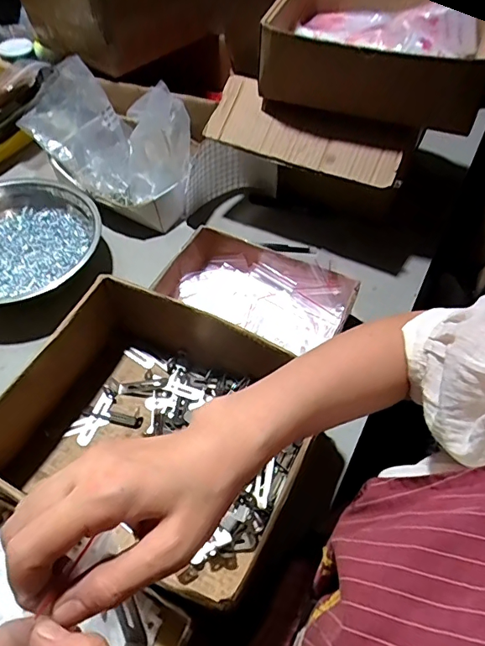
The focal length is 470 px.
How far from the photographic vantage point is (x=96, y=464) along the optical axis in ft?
0.79

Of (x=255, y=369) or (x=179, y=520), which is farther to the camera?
(x=255, y=369)

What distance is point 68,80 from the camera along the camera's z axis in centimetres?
72.3

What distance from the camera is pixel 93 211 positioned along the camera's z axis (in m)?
0.71

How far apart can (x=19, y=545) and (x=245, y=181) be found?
0.76 metres

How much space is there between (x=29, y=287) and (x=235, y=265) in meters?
0.30

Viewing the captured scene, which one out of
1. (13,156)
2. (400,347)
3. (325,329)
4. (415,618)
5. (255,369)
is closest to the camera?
(415,618)

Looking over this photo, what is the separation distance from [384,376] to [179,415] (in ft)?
0.95

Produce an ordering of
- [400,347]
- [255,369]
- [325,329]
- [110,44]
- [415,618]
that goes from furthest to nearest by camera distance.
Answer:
[110,44]
[325,329]
[255,369]
[400,347]
[415,618]

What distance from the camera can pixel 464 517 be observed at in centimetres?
23.3

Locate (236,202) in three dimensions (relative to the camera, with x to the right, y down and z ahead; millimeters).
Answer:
(-11, -214, 829)

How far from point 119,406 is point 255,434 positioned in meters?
0.35

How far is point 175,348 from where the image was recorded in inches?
24.45

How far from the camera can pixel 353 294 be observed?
0.63 metres

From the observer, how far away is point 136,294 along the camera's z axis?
0.57 metres

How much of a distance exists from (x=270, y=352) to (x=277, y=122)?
359 millimetres

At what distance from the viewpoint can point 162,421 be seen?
1.840ft

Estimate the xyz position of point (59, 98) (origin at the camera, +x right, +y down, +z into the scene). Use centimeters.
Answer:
(-29.2, -35.7, 74.5)

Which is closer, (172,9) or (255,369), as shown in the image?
(255,369)

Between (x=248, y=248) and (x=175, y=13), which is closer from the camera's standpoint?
(x=248, y=248)

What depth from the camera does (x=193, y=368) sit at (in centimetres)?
63.4

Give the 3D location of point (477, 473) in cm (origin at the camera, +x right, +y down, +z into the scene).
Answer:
(13.3, 8.5, 26.5)

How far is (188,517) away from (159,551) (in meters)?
0.02
